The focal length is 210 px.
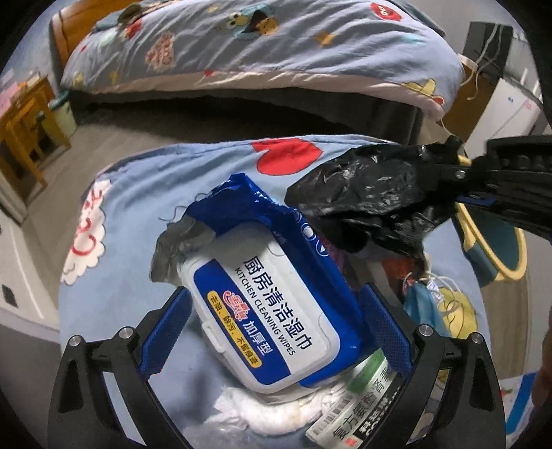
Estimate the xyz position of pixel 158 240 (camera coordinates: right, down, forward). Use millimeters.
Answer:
(-70, 7, 112)

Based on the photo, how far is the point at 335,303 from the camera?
10.5 centimetres

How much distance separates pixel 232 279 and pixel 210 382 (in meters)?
0.10

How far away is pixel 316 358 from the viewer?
97mm

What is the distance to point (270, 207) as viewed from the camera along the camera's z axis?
0.11 m

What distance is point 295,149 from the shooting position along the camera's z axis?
0.27 m

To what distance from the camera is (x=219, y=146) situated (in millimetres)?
255

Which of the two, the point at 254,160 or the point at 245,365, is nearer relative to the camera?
the point at 245,365

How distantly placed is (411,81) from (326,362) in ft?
1.31

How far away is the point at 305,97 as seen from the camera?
17.77 inches

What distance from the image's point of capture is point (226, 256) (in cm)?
11.4

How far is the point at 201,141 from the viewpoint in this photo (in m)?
0.64

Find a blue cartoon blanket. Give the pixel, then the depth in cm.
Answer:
(155,207), 21.5 cm

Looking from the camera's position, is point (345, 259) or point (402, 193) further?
point (345, 259)

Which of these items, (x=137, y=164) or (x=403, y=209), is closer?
(x=403, y=209)

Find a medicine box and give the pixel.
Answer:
(359, 404)

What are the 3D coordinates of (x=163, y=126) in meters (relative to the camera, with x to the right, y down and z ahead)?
(-0.448, -0.404, 0.688)

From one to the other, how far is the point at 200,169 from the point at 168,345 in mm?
206

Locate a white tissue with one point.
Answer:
[276,411]

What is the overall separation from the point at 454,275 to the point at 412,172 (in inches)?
6.82
